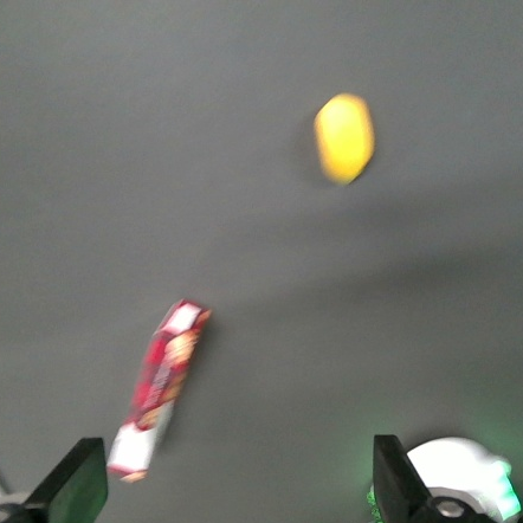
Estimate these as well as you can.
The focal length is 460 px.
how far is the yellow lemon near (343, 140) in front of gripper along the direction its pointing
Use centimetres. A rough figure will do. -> 28 cm
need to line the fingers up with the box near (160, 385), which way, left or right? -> left
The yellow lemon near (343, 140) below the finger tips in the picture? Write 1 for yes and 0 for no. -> 0
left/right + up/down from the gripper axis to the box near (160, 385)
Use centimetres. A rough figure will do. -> left: 10 cm, down: 10 cm
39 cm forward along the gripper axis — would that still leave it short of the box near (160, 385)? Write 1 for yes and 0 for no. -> 0
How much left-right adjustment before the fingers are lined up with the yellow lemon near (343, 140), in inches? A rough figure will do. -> right: 3 in
